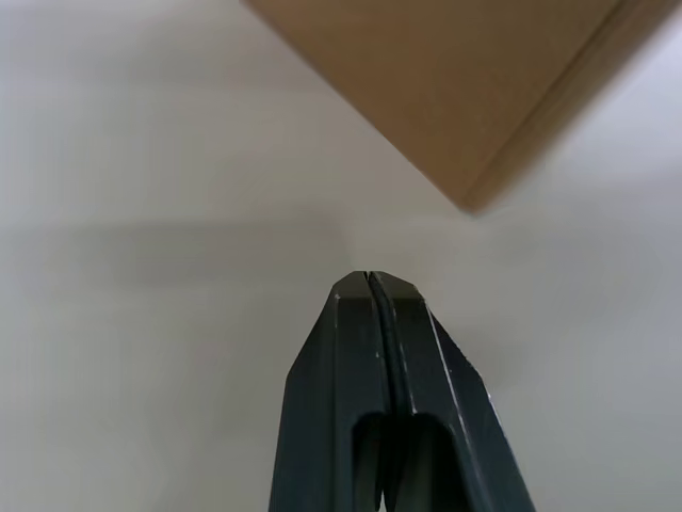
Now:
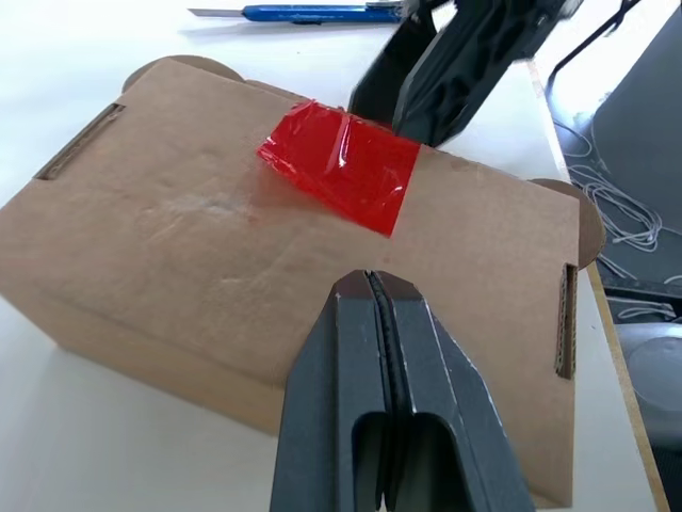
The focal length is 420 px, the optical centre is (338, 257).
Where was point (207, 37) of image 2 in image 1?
out of view
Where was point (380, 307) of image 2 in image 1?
on the gripper
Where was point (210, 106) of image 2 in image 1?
out of view
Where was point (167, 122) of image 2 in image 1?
out of view
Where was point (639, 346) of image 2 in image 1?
out of view
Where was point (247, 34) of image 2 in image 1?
out of view
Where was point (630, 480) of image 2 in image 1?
out of view
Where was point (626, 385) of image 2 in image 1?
out of view
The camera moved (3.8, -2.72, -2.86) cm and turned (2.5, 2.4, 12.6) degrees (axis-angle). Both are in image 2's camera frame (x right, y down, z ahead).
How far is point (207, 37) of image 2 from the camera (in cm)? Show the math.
Match in image 1: out of view, so can't triangulate
Estimated depth ≈ 24.3 cm
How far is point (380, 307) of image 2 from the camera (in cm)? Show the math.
Match in image 1: it moves with the camera, so can't triangulate
Estimated depth ≈ 7.4 cm
